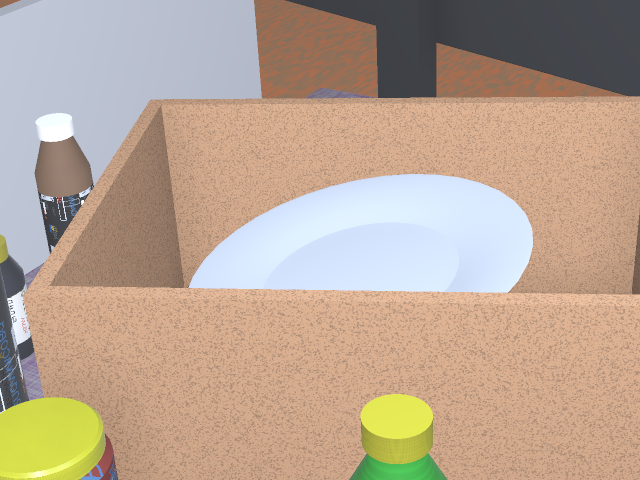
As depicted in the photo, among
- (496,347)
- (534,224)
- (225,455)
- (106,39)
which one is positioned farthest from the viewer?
(106,39)

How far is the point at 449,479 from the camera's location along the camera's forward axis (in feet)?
2.19

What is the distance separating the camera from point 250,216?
0.93 meters

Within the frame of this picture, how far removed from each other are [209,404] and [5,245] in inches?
10.89

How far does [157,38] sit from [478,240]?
597 mm

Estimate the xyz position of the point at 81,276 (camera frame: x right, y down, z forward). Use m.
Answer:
(-0.150, 0.023, 0.702)

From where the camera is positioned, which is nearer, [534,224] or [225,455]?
[225,455]

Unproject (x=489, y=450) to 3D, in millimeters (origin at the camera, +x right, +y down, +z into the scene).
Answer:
(99, 123, 654)

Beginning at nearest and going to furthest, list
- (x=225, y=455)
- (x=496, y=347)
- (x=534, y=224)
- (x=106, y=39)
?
(x=496, y=347), (x=225, y=455), (x=534, y=224), (x=106, y=39)

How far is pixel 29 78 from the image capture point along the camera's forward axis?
109.2 cm

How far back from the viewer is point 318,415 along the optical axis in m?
0.66

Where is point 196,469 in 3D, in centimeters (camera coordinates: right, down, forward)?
(-7.6, 14.1, 68.6)

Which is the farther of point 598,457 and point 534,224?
point 534,224

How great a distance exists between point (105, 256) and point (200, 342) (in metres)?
0.14

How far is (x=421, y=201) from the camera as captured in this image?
83.6 centimetres

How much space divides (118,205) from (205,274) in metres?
0.08

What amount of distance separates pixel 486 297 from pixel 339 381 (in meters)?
0.10

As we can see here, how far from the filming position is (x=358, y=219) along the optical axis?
0.84 metres

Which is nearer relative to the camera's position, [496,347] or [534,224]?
[496,347]

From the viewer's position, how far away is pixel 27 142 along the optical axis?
1.11 metres

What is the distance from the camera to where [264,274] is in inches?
31.89

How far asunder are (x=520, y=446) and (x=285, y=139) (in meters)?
0.34

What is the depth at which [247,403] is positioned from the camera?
0.66 meters
